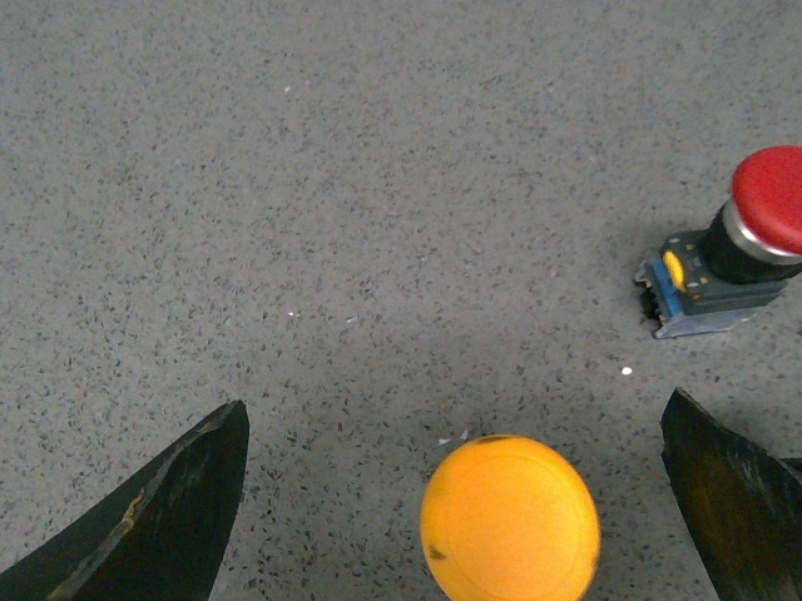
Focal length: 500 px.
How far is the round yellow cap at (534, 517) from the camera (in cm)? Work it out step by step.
True size: about 3.7 cm
Edge pixels: (420, 517), (598, 517)
Size in pixels = 598 - 420 = 178 px
Depth = focal length * true size / size in pixels = 500 * 3.7 / 178 = 10.4 cm
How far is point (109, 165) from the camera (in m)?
0.244
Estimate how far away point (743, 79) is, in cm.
26.3
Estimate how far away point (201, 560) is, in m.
0.082
